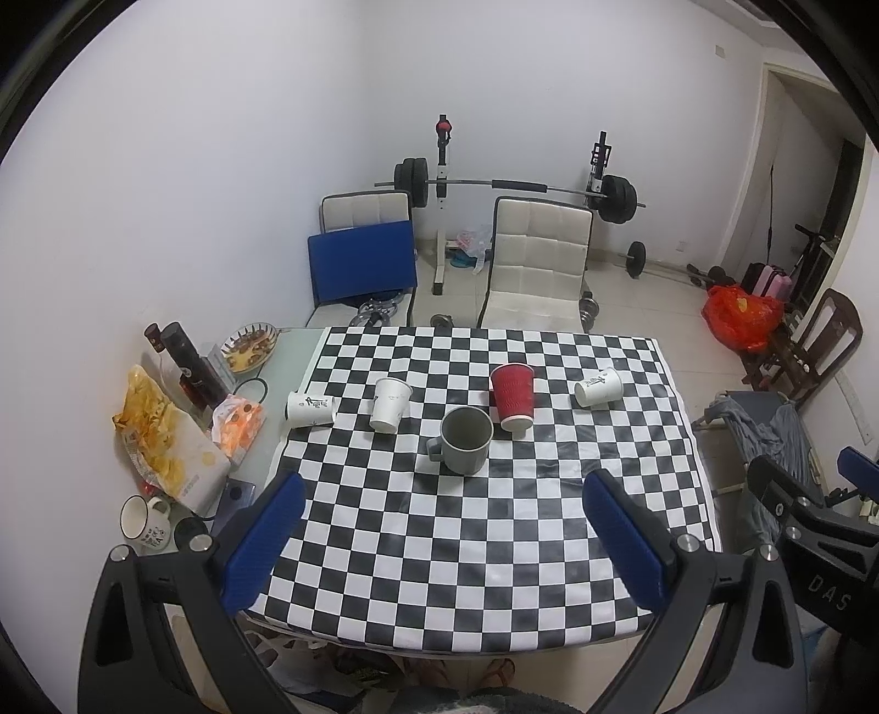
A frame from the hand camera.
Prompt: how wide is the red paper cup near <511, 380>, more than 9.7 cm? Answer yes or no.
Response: No

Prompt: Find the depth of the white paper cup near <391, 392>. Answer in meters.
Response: 0.588

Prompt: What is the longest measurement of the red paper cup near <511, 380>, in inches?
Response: 4.8

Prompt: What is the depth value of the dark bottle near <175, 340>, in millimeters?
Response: 453

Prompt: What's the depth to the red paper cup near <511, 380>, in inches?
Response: 23.1

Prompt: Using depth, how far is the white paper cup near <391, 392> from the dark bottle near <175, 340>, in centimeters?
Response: 40.9

